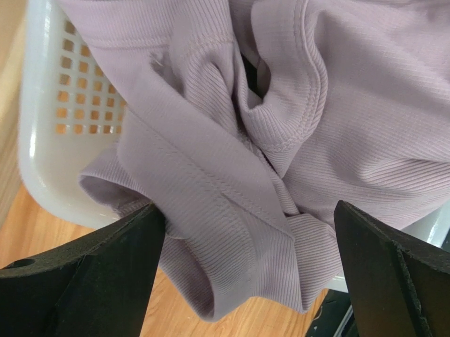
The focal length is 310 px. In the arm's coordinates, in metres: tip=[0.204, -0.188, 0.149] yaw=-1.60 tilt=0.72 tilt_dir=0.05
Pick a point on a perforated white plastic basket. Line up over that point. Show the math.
Perforated white plastic basket: at (54, 91)
Spot straight below the gripper: (251, 210)
Error right in the image ≈ -0.124 m
Error up in the image ≈ 0.060 m
Image right, in the arm's axes = (cos(yaw), sin(yaw)) = (cos(-1.60), sin(-1.60)) = (-0.029, -1.000)
Image up, in the arm's axes = (-sin(yaw), cos(yaw)) = (1.000, -0.029)
Move = error right · image right + error up · image up = -0.124 · (-0.029, -1.000) + 0.060 · (1.000, -0.029) = (0.064, 0.122) m
New position = tip + move = (0.204, -0.188) + (0.064, 0.122) = (0.268, -0.066) m
Length of the move = √(0.064² + 0.122²) = 0.138 m
Lined up to begin with (within 0.02 m)? 0.138 ≥ 0.02, so no
